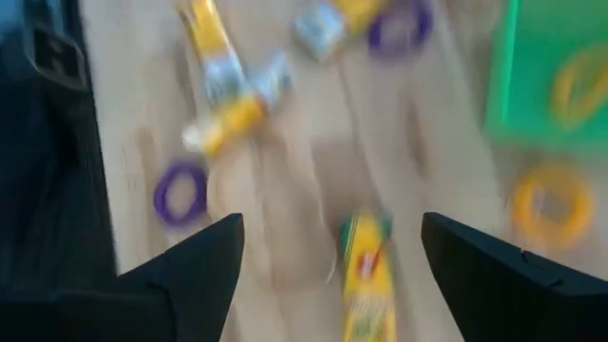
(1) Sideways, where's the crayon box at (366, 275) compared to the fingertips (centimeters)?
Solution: right: 2.8cm
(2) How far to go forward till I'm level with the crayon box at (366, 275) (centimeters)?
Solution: 7.8cm
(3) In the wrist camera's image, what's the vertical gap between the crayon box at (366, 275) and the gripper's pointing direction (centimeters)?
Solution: down: 8.8cm
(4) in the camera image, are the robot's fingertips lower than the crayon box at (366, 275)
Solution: no
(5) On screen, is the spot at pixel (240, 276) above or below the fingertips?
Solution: below
